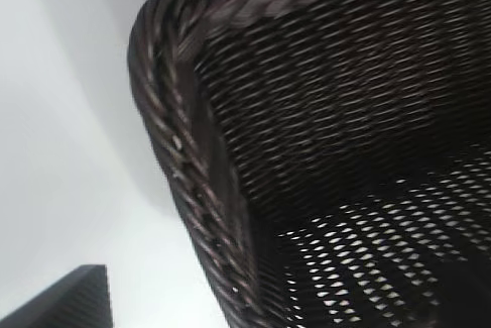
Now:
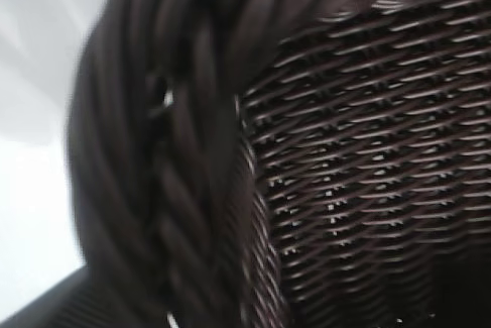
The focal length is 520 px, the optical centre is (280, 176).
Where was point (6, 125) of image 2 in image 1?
[63, 111]
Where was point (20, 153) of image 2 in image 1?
[72, 128]
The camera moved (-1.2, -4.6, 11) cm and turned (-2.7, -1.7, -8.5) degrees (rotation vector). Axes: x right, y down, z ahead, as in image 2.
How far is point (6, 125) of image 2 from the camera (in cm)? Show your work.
Same point in image 1: (63, 111)
Lens distortion: small
Corrected for the turn = (63, 111) rotated by (2.7, 1.7, 8.5) degrees = (93, 57)
Disparity in x = 93 − 6 = 87 px
Pixels from centre = 93 − 280 = -187 px
Depth = (focal length × move right − pixels from centre × move ahead) ÷ disparity = (520 × (-1.2) − (-187) × 11) ÷ 87 = (-624 − (-2057)) ÷ 87 = 1433 ÷ 87 = 16.5 cm
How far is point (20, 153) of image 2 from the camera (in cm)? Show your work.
Same point in image 1: (72, 128)
Lens distortion: small
Corrected for the turn = (72, 128) rotated by (2.7, 1.7, 8.5) degrees = (99, 75)
Disparity in x = 99 − 20 = 79 px
Pixels from centre = 99 − 280 = -181 px
Depth = (focal length × move right − pixels from centre × move ahead) ÷ disparity = (520 × (-1.2) − (-181) × 11) ÷ 79 = (-624 − (-1991)) ÷ 79 = 1367 ÷ 79 = 17.3 cm
